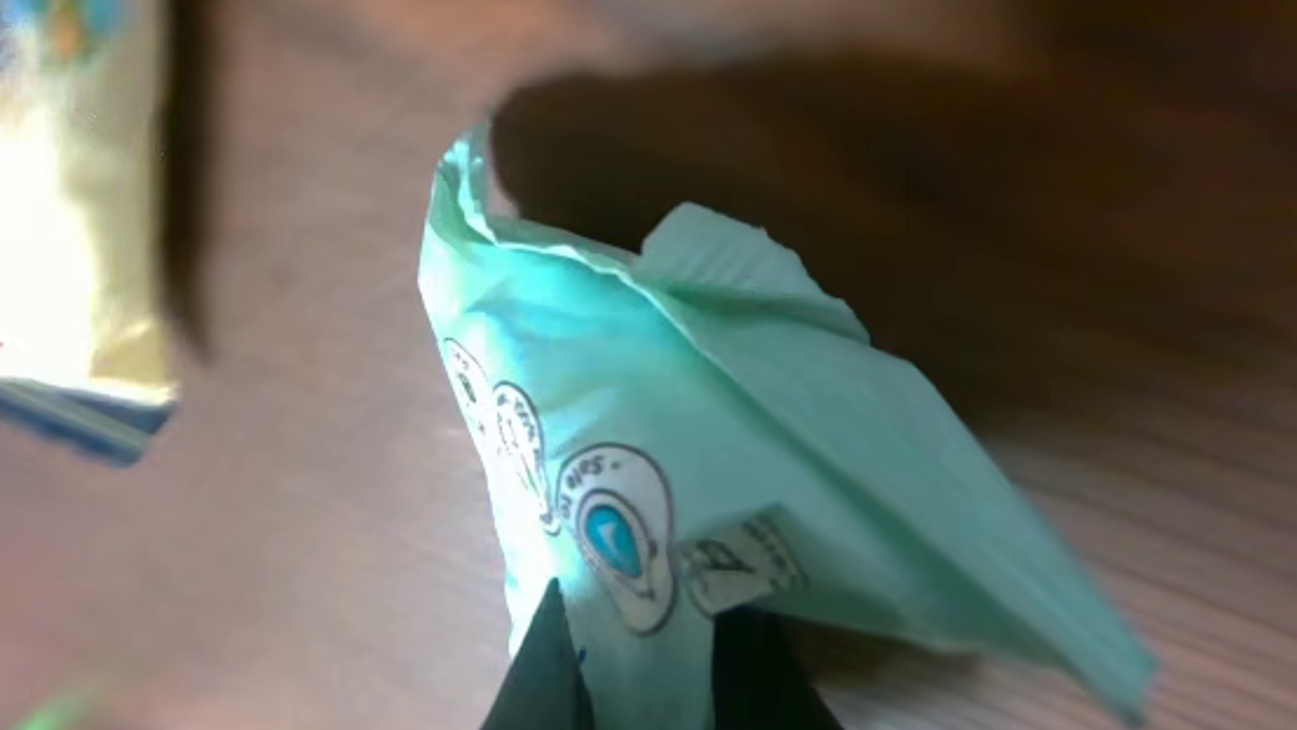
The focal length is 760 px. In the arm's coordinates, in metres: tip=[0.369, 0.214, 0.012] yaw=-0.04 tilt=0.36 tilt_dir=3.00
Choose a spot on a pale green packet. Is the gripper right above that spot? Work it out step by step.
Pale green packet: at (737, 463)
Going straight down, the gripper lands at: (685, 528)
Error right in the picture: about 0.015 m
Error up in the picture: about 0.034 m
Picture right, in the arm's axes = (cos(yaw), sin(yaw)) = (cos(-0.04), sin(-0.04)) = (0.999, -0.040)
Picture up, in the arm's axes = (-sin(yaw), cos(yaw)) = (0.040, 0.999)
Move = error right * picture right + error up * picture up = 0.015 * (0.999, -0.040) + 0.034 * (0.040, 0.999) = (0.016, 0.033) m
Goal = tip + move = (0.369, 0.214) + (0.016, 0.033) = (0.385, 0.247) m
Length of the move = sqrt(0.016^2 + 0.033^2) = 0.037 m
Lined up (within 0.02 m)? 0.037 >= 0.02, so no
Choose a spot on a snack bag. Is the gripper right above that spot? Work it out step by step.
Snack bag: at (22, 15)
Going straight down, the gripper lands at: (685, 528)
Error right in the picture: about -0.070 m
Error up in the picture: about 0.072 m
Picture right, in the arm's axes = (cos(yaw), sin(yaw)) = (cos(-0.04), sin(-0.04)) = (0.999, -0.040)
Picture up, in the arm's axes = (-sin(yaw), cos(yaw)) = (0.040, 0.999)
Move = error right * picture right + error up * picture up = -0.070 * (0.999, -0.040) + 0.072 * (0.040, 0.999) = (-0.067, 0.075) m
Goal = tip + move = (0.369, 0.214) + (-0.067, 0.075) = (0.302, 0.289) m
Length of the move = sqrt((-0.067)^2 + 0.075^2) = 0.101 m
Lined up (within 0.02 m)? 0.101 >= 0.02, so no
